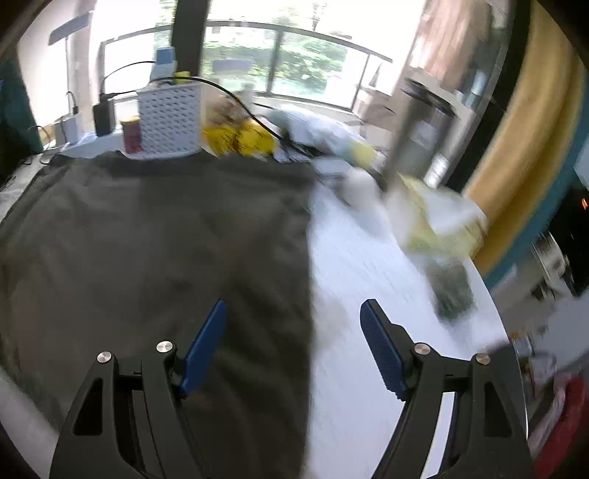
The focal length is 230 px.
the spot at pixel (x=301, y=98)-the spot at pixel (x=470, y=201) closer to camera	the spot at pixel (x=470, y=201)
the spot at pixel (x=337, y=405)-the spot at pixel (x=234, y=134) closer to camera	the spot at pixel (x=337, y=405)
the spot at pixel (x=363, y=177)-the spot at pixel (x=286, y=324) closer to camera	the spot at pixel (x=286, y=324)
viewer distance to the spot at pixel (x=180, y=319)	14 cm
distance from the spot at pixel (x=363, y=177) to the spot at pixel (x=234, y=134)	18 cm
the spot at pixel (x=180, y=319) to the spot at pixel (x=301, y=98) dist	193 cm
